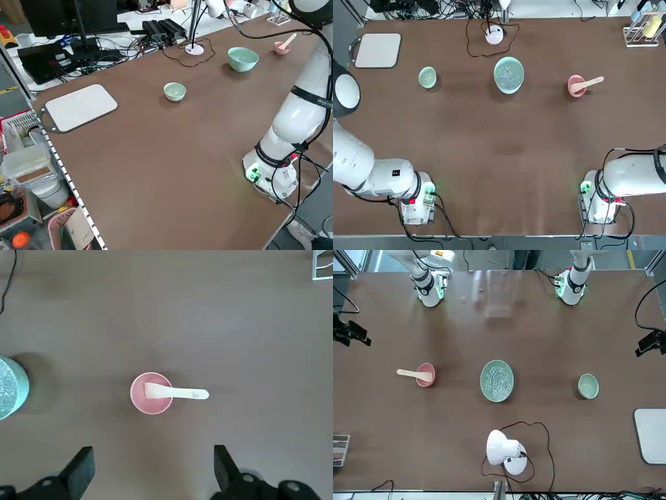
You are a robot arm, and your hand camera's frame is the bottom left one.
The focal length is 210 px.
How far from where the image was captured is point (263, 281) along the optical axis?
21.64 inches

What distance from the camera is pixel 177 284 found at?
0.57m

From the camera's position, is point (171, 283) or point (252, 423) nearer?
point (171, 283)

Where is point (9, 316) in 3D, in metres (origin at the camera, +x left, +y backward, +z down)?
(0.486, -0.628, -0.180)

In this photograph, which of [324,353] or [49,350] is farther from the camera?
[49,350]

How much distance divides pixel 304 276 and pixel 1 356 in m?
0.85

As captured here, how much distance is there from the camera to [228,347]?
58.5cm

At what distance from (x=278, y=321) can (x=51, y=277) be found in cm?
66.7

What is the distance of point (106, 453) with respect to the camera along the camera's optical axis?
0.67 m

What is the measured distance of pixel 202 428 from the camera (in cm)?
62.8

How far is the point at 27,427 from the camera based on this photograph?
0.68 meters

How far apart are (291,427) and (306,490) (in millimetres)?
613

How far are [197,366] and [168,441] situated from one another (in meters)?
0.25

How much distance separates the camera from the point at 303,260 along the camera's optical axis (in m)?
0.53

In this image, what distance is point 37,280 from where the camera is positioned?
60.5cm

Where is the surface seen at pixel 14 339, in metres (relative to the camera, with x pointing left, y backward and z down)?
(0.477, -0.637, -0.111)

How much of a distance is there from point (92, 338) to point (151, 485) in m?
0.51

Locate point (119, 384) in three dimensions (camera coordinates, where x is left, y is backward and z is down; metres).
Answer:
(0.145, -0.629, 0.029)

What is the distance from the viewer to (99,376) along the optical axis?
63.1 centimetres

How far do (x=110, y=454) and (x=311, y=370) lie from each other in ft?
2.17
